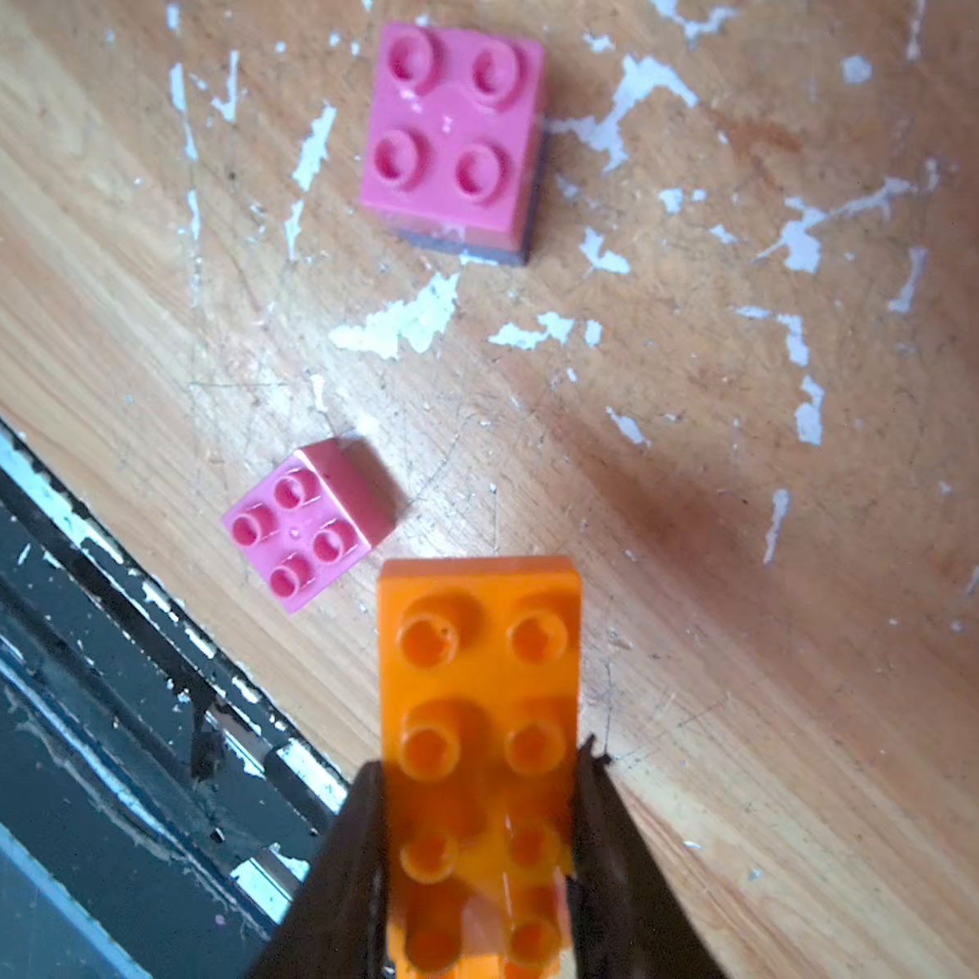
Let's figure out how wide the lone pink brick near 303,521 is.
About 3.6 cm
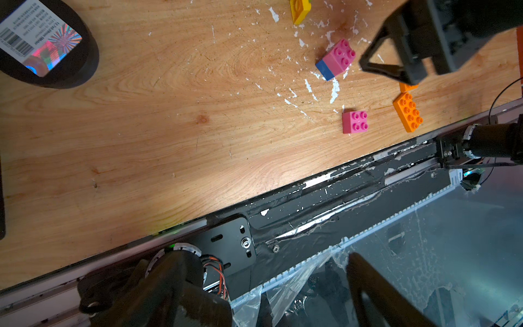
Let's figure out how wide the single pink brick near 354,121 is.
About 3.6 cm
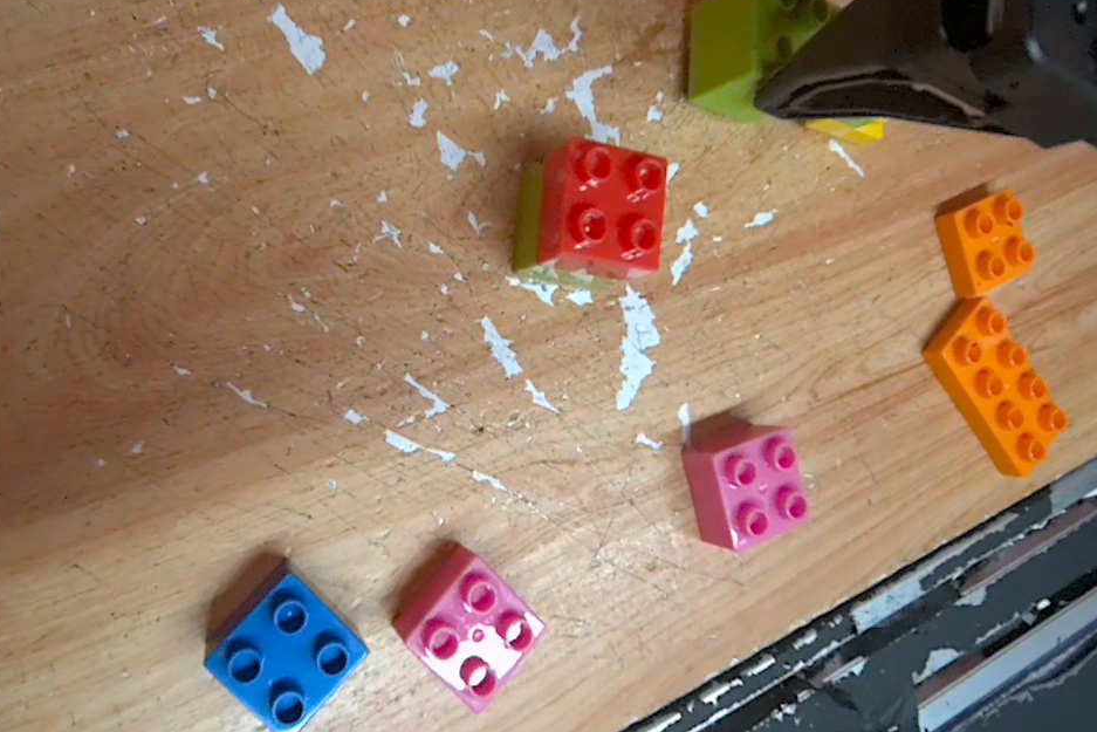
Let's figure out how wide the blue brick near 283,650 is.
About 3.3 cm
